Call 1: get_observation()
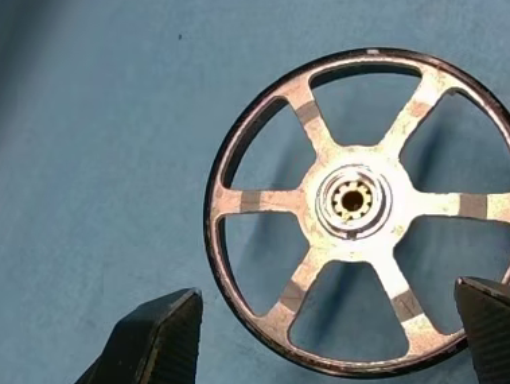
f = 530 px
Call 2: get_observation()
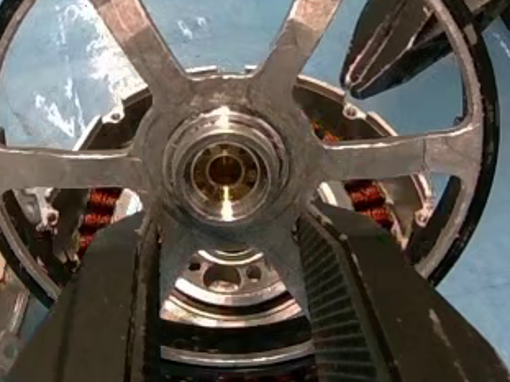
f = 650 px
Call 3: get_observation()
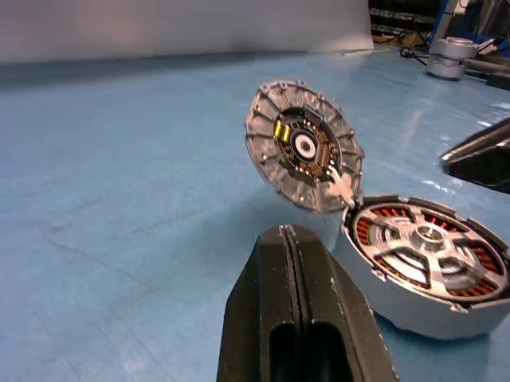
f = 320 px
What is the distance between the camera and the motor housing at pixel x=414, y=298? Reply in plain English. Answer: I'd estimate 5.7 in.
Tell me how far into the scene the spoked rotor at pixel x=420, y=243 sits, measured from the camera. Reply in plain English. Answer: Roughly 6.9 in.
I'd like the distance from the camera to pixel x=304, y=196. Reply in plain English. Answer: 7.1 in, roughly.
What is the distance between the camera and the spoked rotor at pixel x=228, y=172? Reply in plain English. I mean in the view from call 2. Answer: About 3.8 in from the camera.
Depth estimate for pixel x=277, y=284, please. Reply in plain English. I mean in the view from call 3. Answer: I'd say 2.7 in.
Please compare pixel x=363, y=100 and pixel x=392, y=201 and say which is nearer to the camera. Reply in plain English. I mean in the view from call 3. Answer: Pixel x=392, y=201 is closer to the camera.
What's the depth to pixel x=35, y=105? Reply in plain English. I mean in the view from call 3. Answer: Pixel x=35, y=105 sits about 14.0 in away.
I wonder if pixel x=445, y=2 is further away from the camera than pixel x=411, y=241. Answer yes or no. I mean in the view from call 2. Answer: No.
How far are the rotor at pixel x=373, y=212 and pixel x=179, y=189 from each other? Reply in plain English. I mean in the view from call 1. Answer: Around 4.7 in, point to point.
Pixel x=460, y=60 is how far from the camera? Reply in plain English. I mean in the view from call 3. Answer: Its depth is about 27.8 in.
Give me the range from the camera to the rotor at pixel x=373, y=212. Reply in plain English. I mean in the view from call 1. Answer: 5.2 in, roughly.
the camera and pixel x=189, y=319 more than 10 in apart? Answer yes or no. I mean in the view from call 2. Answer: No.
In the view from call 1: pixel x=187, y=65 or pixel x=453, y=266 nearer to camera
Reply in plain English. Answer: Pixel x=453, y=266 sits closer.
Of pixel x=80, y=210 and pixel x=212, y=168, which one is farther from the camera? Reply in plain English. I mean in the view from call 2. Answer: Pixel x=80, y=210, by depth.
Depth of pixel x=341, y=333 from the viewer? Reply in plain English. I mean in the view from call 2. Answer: I'd say 3.1 in.
